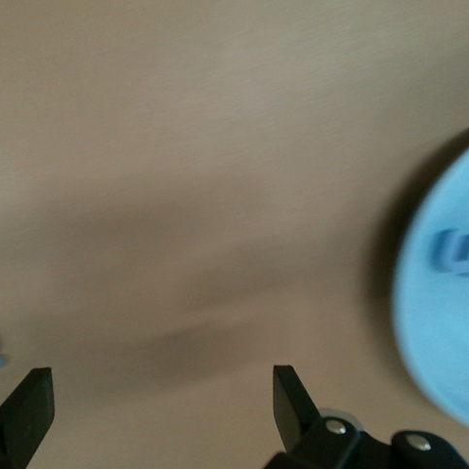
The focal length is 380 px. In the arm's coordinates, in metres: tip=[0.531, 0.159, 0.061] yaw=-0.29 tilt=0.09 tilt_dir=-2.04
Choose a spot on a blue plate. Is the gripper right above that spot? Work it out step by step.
Blue plate: pixel (447, 269)
Spot straight below the gripper: (170, 312)
Error right in the image ≈ 0.160 m
Error up in the image ≈ 0.028 m
Image right, in the arm's axes = (cos(yaw), sin(yaw)) = (cos(-0.29), sin(-0.29)) = (0.958, -0.286)
Image up, in the arm's axes = (-sin(yaw), cos(yaw)) = (0.286, 0.958)
Move = error right × image right + error up × image up = 0.160 × (0.958, -0.286) + 0.028 × (0.286, 0.958) = (0.161, -0.019) m
New position = tip + move = (0.531, 0.159) + (0.161, -0.019) = (0.692, 0.140) m
Length of the move = √(0.161² + (-0.019)²) = 0.162 m
Lined up (within 0.02 m)? 0.162 ≥ 0.02, so no
